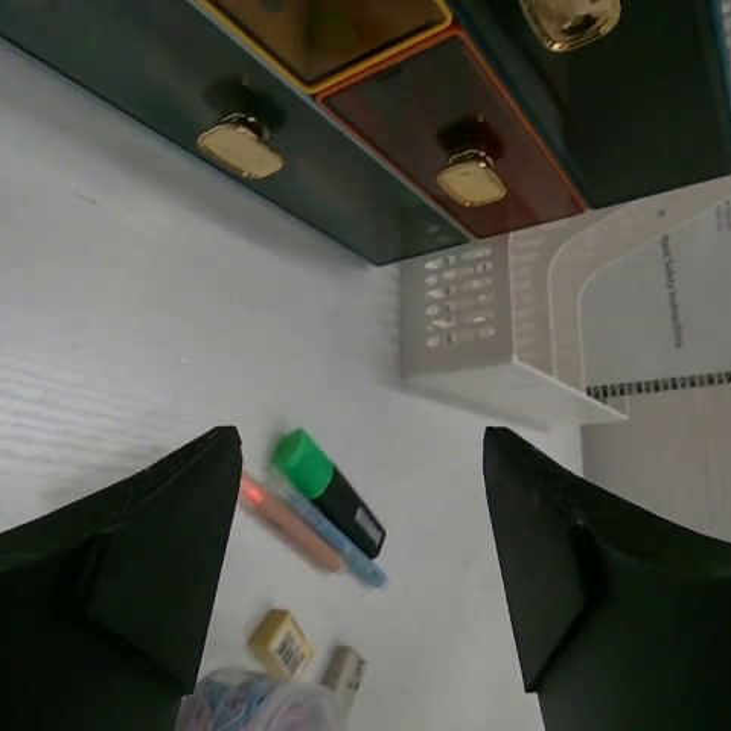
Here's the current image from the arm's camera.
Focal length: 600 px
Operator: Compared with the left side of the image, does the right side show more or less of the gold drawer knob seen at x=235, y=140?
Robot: Less.
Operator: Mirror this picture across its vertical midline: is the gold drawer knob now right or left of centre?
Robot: Right.
